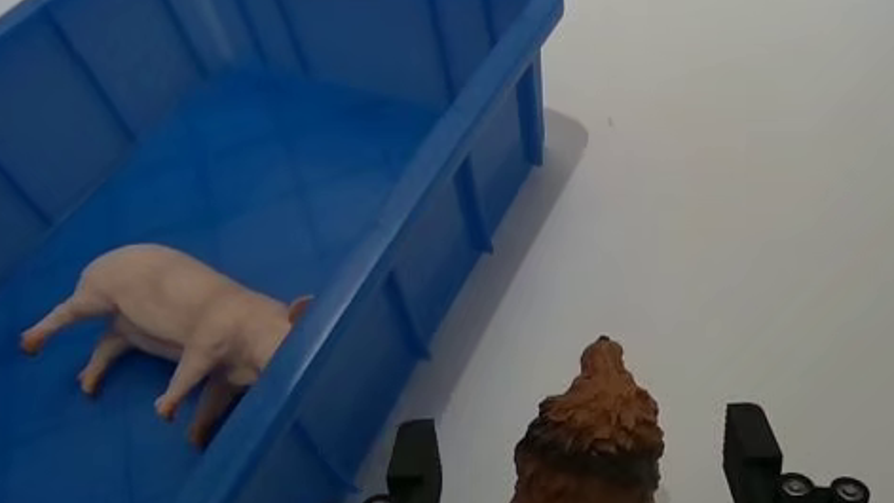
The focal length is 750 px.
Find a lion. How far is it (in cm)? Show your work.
Location: (581, 479)
Edge pixels: (515, 465), (653, 498)
Size in the image = sqrt((653 - 515)^2 + (498 - 465)^2) = 142 px
True size: about 3.1 cm
Depth = focal length * true size / size in the image = 750 * 3.1 / 142 = 16.4 cm
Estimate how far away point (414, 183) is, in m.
0.201
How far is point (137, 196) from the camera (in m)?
0.293
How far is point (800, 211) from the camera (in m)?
0.280
